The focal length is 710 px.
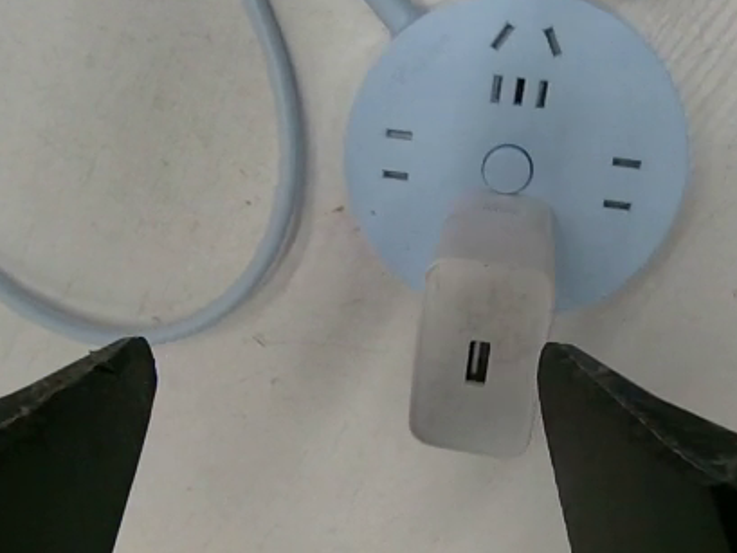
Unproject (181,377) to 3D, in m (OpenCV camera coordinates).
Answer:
(-0.080, 0.043, 0.303)

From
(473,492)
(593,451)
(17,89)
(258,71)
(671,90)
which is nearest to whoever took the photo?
(593,451)

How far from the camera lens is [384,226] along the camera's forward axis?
0.22 meters

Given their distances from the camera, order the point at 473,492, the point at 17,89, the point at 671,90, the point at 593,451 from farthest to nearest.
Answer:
1. the point at 473,492
2. the point at 17,89
3. the point at 671,90
4. the point at 593,451

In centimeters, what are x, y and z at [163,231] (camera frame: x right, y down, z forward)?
(-8.0, -1.8, 27.5)

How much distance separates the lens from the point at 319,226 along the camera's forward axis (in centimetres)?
26.0

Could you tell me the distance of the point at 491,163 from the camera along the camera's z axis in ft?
0.68

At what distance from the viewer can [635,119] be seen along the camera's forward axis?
19.5 centimetres

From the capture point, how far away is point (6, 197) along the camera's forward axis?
28.4cm

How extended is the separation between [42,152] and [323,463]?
0.17m

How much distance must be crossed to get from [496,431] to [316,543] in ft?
0.58

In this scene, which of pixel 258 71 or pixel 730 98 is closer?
pixel 730 98

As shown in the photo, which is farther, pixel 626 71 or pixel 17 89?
pixel 17 89

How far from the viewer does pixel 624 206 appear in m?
0.21

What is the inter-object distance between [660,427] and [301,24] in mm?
182

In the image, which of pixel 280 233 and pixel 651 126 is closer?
pixel 651 126

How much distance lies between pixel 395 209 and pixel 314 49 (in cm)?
6.2

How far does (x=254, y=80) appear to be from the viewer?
24.3cm

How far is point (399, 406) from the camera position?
28.5 centimetres

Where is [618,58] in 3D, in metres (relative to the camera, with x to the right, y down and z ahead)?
(0.068, -0.059, 0.190)

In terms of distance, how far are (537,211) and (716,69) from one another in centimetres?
7.3

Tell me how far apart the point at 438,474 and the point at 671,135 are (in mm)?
167

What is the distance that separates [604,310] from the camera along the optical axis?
9.83 inches
